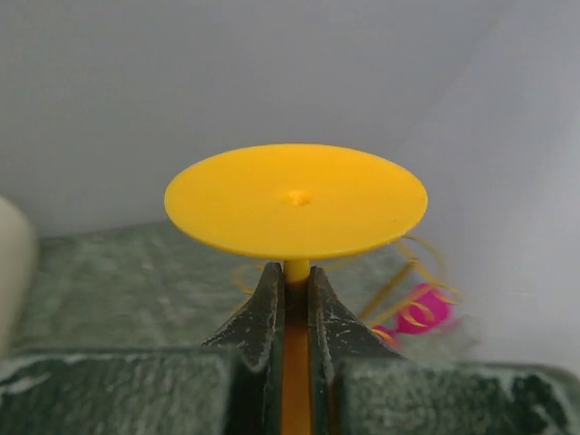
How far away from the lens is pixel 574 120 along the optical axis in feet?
2.475

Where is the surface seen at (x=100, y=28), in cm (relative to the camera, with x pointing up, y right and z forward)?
(20.8, -20.9, 45.5)

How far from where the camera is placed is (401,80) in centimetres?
82.8

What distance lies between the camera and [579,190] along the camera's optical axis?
2.495 ft

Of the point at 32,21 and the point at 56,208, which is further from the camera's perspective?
the point at 56,208

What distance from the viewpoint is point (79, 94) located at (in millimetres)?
505

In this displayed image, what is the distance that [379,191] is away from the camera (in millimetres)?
114

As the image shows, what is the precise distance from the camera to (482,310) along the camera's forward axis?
933 mm

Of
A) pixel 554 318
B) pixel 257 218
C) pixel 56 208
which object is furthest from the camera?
pixel 554 318

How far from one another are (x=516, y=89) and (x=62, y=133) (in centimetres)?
83.3

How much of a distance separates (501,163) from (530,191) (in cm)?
8.5

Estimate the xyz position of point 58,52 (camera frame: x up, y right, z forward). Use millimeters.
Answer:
(181, -254, 453)

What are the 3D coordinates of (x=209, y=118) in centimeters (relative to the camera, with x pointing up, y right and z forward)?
(15.6, -12.8, 65.1)

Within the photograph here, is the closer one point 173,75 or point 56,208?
point 173,75

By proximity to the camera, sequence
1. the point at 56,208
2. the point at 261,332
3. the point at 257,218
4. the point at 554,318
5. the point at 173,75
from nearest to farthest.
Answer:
the point at 261,332
the point at 257,218
the point at 173,75
the point at 56,208
the point at 554,318

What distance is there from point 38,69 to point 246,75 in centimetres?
27.1

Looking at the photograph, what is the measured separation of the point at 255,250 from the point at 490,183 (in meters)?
0.919

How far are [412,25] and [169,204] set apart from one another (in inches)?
28.68

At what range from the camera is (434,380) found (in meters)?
0.034

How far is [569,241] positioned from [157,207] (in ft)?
2.638

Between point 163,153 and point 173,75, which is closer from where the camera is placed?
point 173,75

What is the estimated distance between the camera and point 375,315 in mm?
899

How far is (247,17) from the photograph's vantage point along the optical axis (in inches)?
21.18
